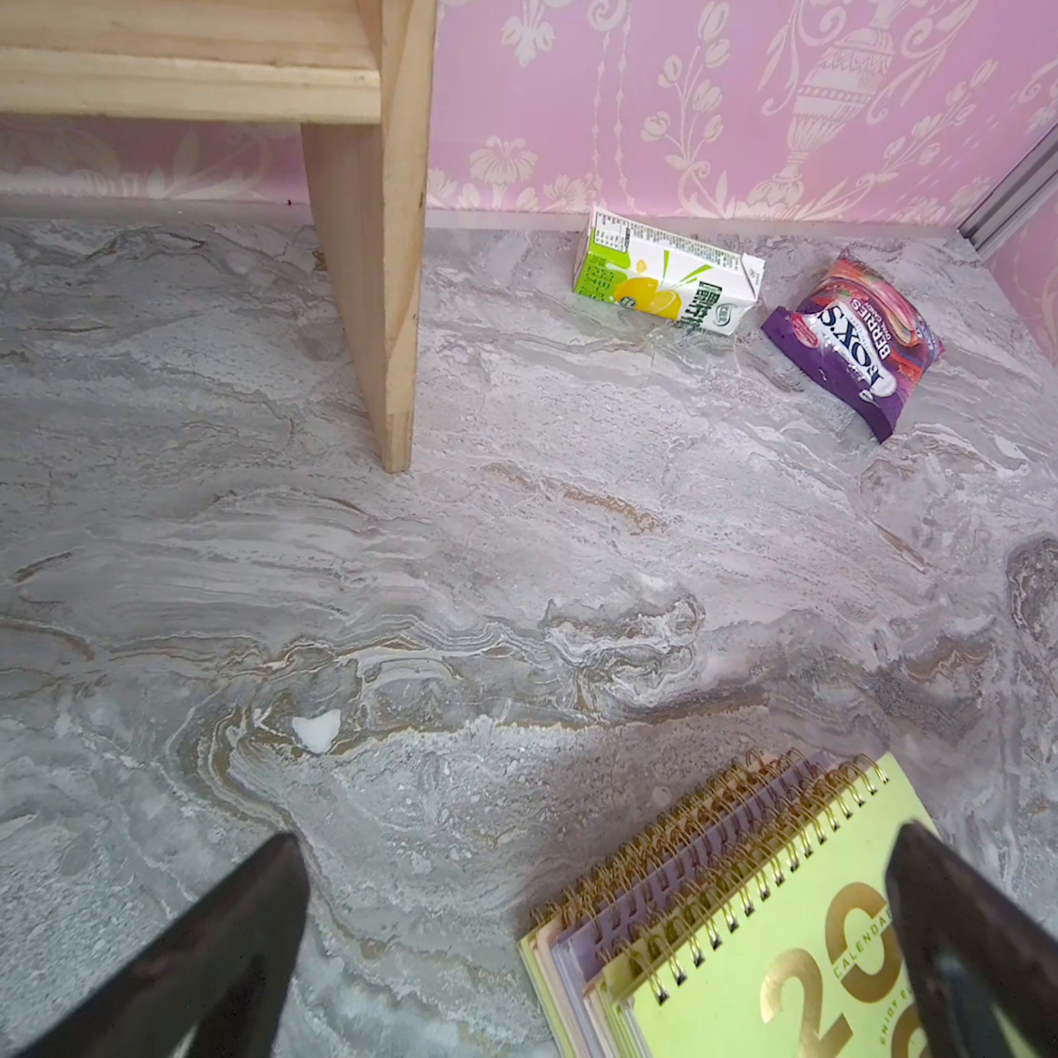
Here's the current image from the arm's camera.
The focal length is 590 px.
Prompt: Suppose a laser rangefinder on the camera measures both. Which reflection returns sooner, the calendars or the purple snack packet near (x=854, y=344)?
Response: the calendars

Prompt: For a person standing where the camera is and facing the same way, which hand, left or right, is farther from the calendars?
Response: left

Prompt: With two side-by-side cameras at this spot, which would have the smaller pixel offset between views: the purple snack packet near (x=854, y=344) or the calendars?
Response: the purple snack packet

Prompt: Which direction, left or right, would a camera pan that heads toward the purple snack packet near (x=854, y=344)?
Response: right

Prompt: Moving the calendars the greatest distance sideways to touch a side border, which border, left or right, would it touch?
Response: left

